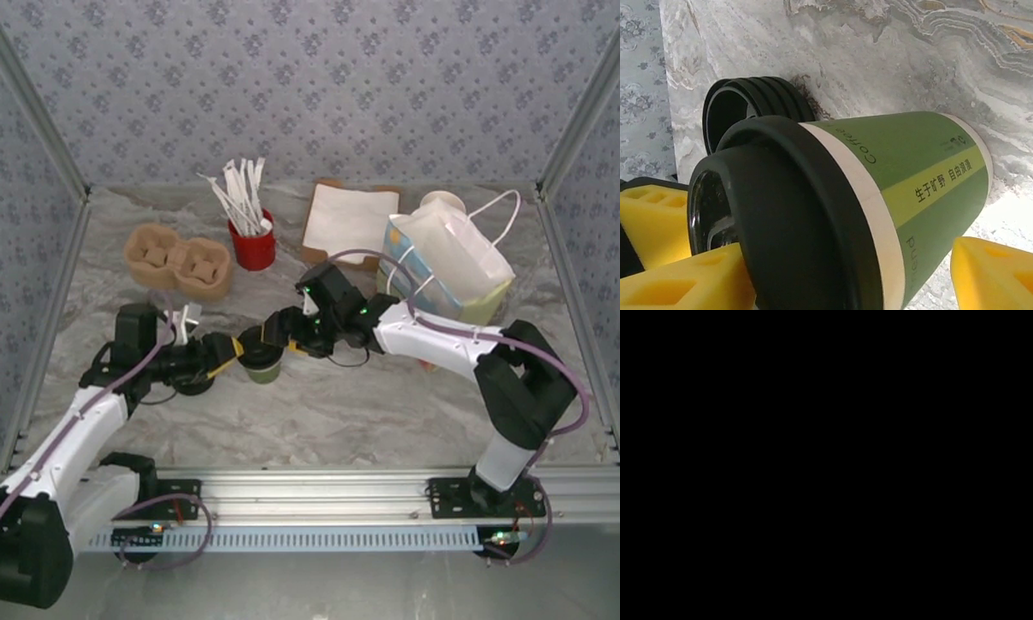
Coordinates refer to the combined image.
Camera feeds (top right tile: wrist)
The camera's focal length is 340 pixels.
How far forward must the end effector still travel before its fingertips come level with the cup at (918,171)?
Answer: approx. 26mm
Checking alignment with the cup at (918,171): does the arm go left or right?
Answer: right
